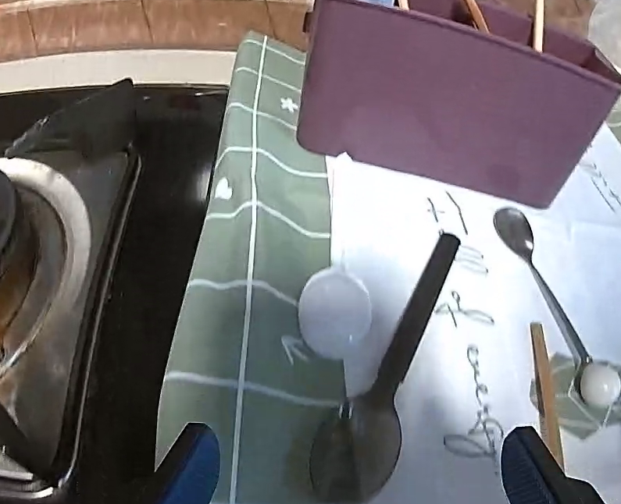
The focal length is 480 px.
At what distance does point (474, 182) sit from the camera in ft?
0.961

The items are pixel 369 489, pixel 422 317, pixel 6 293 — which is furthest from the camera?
pixel 422 317

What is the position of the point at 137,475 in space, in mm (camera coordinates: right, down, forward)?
(-67, 82, 158)

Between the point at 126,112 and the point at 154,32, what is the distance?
16.8 cm

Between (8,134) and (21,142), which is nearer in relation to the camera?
(21,142)

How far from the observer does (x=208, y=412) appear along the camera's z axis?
0.552 ft

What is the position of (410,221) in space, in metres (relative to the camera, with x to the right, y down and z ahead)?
(0.057, -0.018, 0.270)

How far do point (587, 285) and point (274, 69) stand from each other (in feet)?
0.882

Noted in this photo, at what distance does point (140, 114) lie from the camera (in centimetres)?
30.6

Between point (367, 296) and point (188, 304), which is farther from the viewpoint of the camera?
point (367, 296)

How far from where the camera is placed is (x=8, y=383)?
0.558 feet

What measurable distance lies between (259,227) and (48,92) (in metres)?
0.233

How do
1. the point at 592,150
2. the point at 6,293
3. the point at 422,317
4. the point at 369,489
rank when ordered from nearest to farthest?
the point at 369,489, the point at 6,293, the point at 422,317, the point at 592,150

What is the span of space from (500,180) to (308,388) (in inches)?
7.31

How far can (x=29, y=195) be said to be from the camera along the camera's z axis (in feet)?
0.795

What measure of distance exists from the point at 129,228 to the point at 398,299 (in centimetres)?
14.3

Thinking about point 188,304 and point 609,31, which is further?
point 609,31

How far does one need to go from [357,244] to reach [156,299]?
0.350 feet

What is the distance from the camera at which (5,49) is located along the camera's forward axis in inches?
13.91

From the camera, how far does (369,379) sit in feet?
0.667

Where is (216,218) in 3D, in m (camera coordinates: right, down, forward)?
(-0.047, -0.017, 0.239)

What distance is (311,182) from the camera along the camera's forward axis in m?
0.279

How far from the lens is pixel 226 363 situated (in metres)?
0.182
